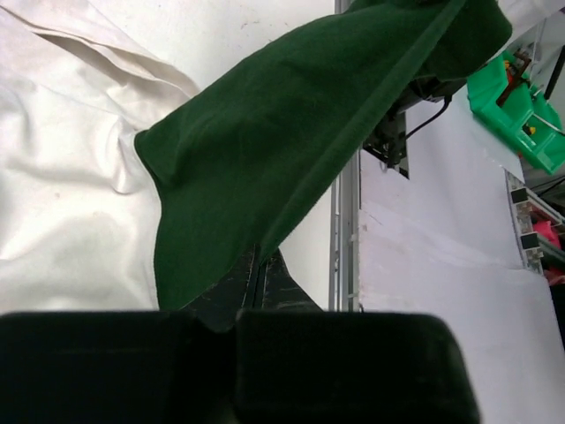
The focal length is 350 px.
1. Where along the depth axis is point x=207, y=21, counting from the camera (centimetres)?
Approx. 36.3 cm.
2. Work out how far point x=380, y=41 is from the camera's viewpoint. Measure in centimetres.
Approx. 12.6 cm.
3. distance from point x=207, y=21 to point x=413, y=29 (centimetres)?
Approx. 30.7 cm.
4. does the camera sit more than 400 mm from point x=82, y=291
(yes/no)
No.
